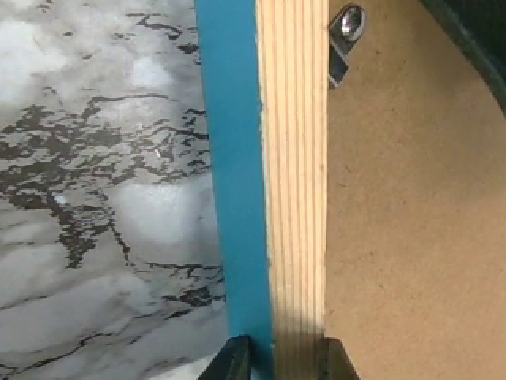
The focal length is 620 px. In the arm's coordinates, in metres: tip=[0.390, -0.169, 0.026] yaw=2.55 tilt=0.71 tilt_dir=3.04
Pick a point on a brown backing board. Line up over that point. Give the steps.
Brown backing board: at (473, 314)
Spot straight below the gripper: (284, 352)
Gap right in the picture ~ 0.079 m
Gap up in the picture ~ -0.026 m (measured parallel to the ground, though from here the point appears above the landing spot)
Picture right, in the arm's axes = (cos(yaw), sin(yaw)) = (cos(2.55), sin(2.55)) = (-0.830, 0.558)
Picture up, in the arm's axes = (-sin(yaw), cos(yaw)) = (-0.558, -0.830)
Move = gap right * picture right + gap up * picture up = 0.079 * (-0.830, 0.558) + (-0.026) * (-0.558, -0.830) = (-0.051, 0.066) m
Target = tip + move = (0.390, -0.169) + (-0.051, 0.066) = (0.339, -0.103) m
Length of the move = sqrt((-0.051)**2 + 0.066**2) = 0.083 m
Lined up to begin with (within 0.02 m)? 0.083 >= 0.02, so no
